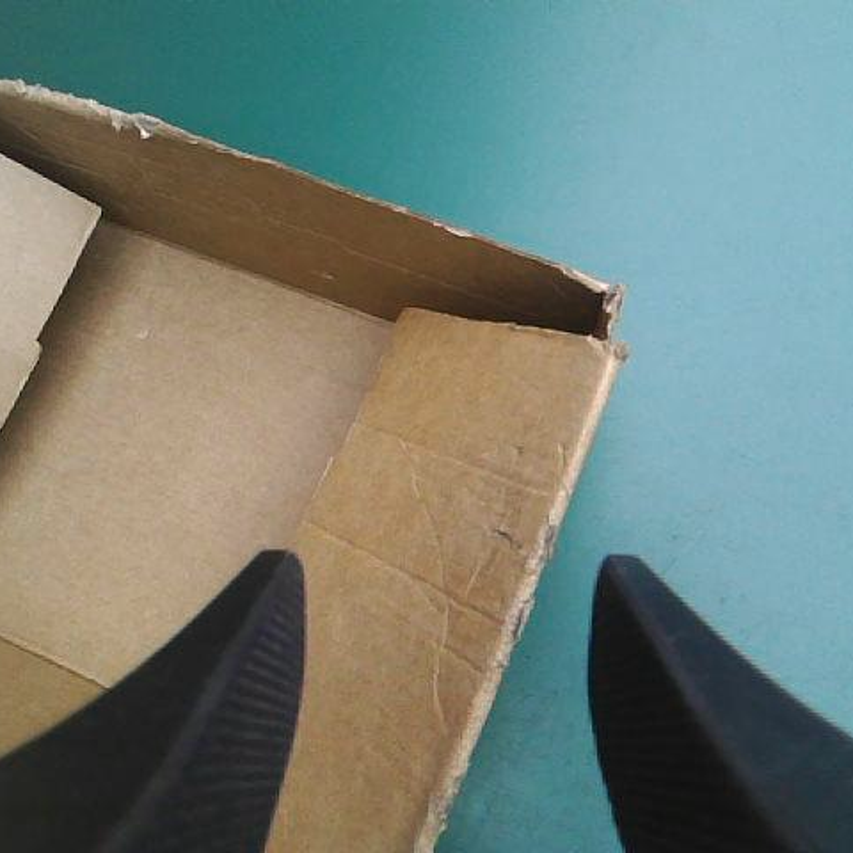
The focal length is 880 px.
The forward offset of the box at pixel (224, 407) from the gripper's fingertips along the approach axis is 21.5 cm.
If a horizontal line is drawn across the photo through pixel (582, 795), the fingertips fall above it.
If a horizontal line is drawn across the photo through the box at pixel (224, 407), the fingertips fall below it.
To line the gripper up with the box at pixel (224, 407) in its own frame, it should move 8.5 cm to the left and 5.7 cm down.
